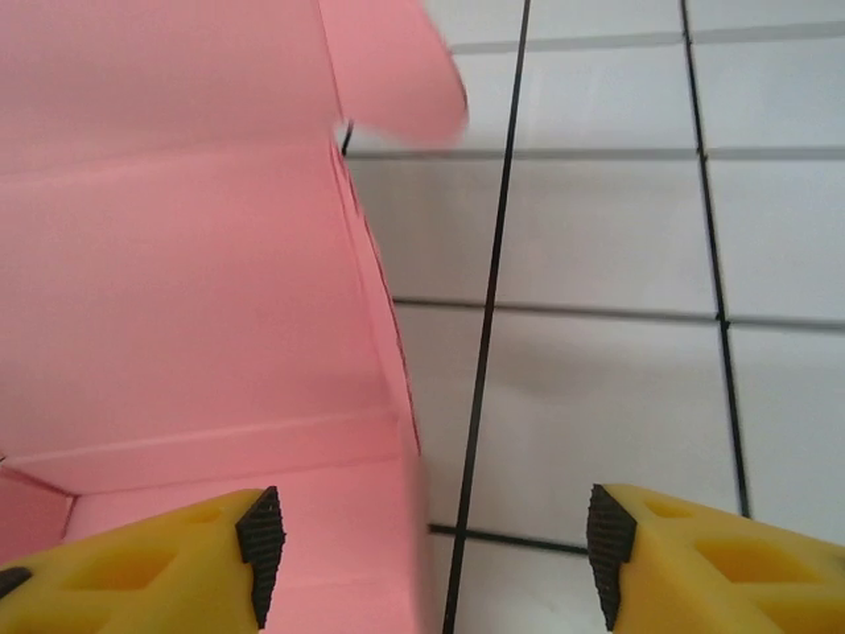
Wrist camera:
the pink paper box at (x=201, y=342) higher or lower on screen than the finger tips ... higher
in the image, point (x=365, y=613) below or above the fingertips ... below
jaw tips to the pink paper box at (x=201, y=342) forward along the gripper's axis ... 6.8 centimetres
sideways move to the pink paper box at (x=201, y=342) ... 6.8 centimetres to the left
